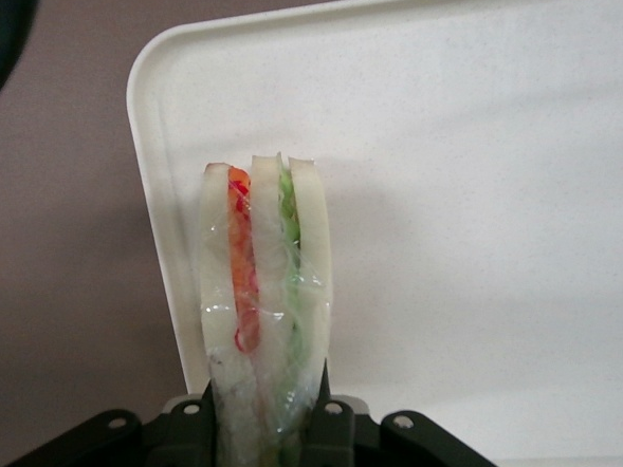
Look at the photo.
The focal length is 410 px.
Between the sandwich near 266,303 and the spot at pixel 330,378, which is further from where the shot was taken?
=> It would be the spot at pixel 330,378.
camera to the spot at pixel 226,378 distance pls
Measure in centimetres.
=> Around 13.2 cm.
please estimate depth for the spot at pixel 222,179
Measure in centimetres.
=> 17.7 cm or so.
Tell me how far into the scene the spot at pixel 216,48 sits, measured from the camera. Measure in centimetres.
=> That's 19.4 cm.
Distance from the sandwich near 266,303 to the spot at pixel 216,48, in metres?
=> I get 0.124 m.
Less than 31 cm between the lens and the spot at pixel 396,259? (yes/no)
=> yes
